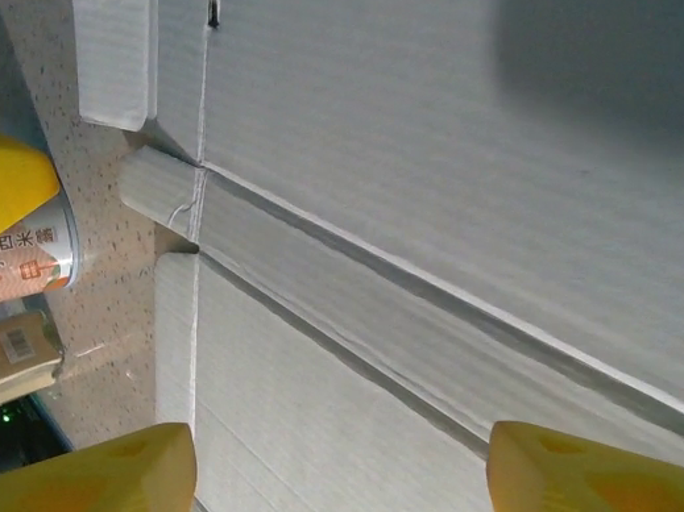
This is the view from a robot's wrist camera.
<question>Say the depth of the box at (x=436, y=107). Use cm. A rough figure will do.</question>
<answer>11 centimetres</answer>
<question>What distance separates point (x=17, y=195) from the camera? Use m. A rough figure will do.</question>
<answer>0.19 metres</answer>
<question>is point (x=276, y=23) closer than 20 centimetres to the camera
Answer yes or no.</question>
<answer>Yes</answer>
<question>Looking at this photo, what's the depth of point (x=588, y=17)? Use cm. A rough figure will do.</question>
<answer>9 centimetres</answer>
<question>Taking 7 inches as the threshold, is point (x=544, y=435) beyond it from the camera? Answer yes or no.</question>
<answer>No</answer>
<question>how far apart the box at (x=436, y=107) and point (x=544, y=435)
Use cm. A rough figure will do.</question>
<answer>7 centimetres</answer>
